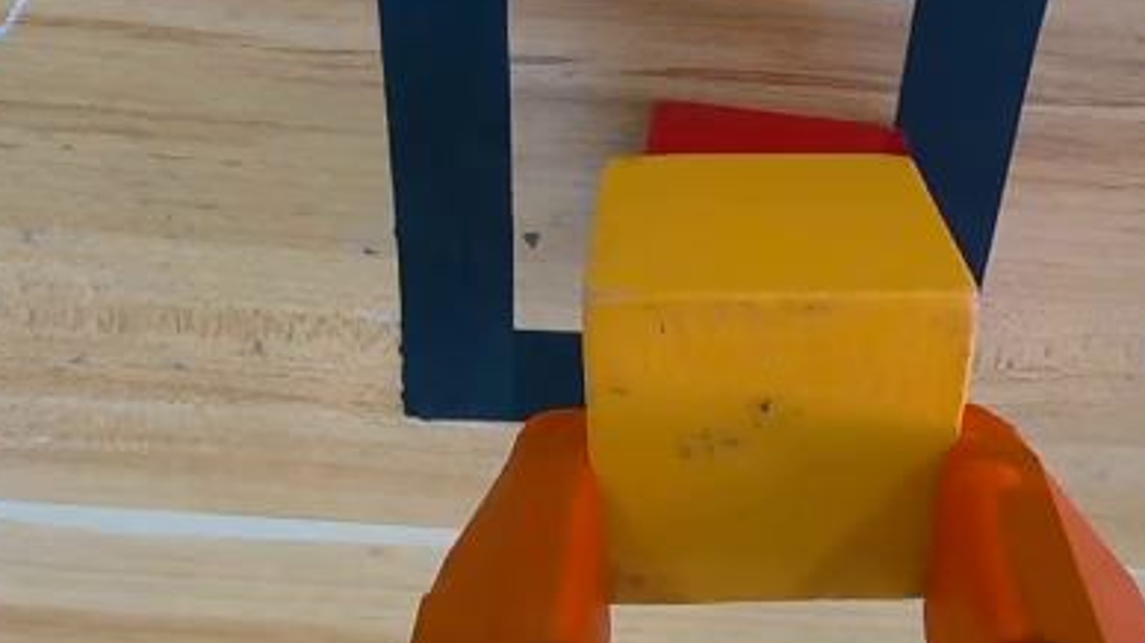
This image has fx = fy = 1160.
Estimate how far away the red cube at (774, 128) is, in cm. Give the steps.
Real span ≈ 4.0 cm
Endpoints: (647, 128), (895, 128)
Apparent span = 895 - 647 = 248 px
Depth = focal length × real span / apparent span = 1160 × 4.0 / 248 = 18.7 cm
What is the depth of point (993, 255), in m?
0.198
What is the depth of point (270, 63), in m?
0.181
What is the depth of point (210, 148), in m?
0.188
